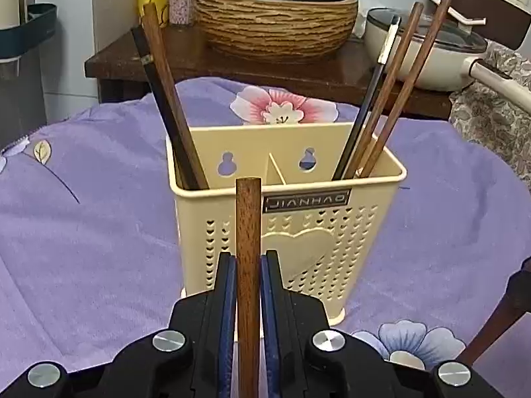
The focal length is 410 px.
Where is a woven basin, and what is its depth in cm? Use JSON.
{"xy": [278, 25], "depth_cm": 77.5}
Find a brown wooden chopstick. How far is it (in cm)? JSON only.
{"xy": [249, 217], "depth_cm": 12.5}
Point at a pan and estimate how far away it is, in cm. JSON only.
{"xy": [443, 58], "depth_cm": 72.0}
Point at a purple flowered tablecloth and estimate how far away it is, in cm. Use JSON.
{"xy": [53, 217], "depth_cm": 39.5}
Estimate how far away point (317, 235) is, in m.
0.25
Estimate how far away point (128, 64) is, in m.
0.82
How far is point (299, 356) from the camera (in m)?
0.08
